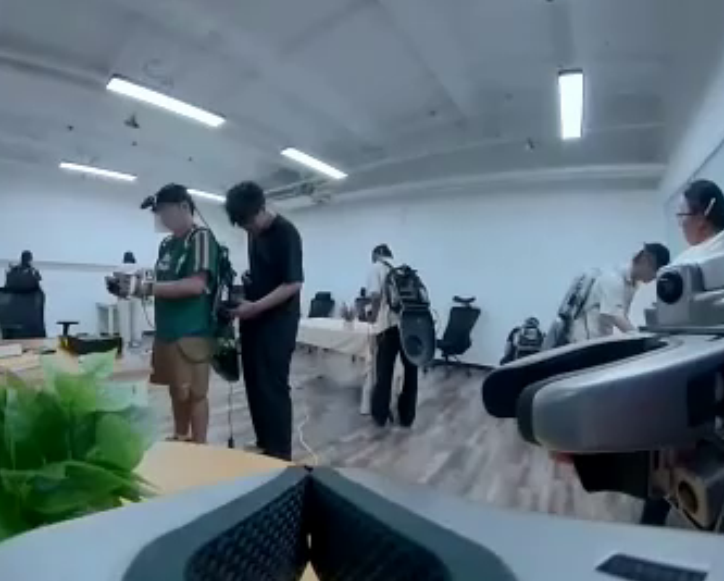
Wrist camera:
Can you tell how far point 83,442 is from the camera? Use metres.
0.201 m
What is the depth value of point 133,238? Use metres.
5.519 m
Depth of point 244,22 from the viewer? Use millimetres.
2553 mm
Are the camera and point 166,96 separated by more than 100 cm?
Yes
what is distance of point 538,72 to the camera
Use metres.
3.333 m
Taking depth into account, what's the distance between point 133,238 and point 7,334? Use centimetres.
451.0 cm
